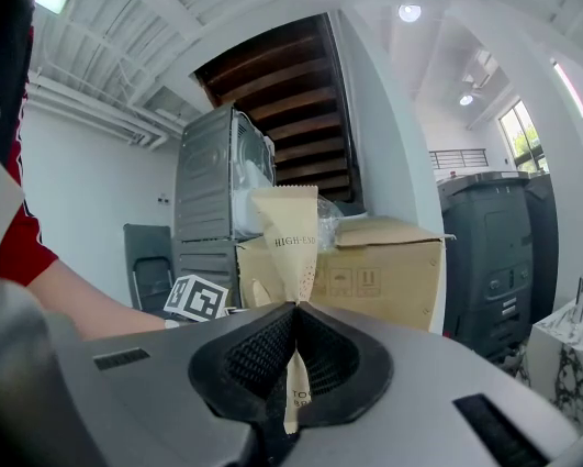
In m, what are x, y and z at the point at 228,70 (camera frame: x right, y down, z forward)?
(-0.613, -1.468, 1.071)

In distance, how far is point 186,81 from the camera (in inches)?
41.29

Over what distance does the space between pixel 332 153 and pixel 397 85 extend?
1353mm

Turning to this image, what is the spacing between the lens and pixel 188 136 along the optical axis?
92.4cm

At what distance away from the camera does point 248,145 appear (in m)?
0.954

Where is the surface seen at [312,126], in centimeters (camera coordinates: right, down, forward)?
(20.8, -111.7, 152.1)

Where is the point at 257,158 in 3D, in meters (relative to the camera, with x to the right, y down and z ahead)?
(-0.238, -0.504, 1.052)

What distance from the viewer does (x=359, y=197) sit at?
2119 mm

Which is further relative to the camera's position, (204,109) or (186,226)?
(204,109)

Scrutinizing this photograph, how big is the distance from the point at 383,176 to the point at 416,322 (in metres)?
0.830

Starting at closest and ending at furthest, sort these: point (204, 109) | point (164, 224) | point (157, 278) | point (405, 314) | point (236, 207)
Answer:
point (405, 314), point (236, 207), point (204, 109), point (157, 278), point (164, 224)

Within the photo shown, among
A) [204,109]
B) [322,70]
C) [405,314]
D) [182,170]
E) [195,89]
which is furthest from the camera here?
[204,109]

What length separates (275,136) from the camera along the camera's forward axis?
166.0 cm

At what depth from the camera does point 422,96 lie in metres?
1.963

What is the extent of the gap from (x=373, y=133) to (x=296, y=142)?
107.3cm

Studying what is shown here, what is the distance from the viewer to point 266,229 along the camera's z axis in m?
0.115

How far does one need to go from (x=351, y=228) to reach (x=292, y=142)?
5.172 feet

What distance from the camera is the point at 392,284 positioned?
0.311m

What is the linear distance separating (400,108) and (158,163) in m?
2.809

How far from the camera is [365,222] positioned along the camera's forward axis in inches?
27.04

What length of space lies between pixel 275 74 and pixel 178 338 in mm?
1882

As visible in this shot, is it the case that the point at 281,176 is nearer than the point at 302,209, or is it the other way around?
the point at 302,209

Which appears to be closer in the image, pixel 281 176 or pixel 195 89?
pixel 195 89
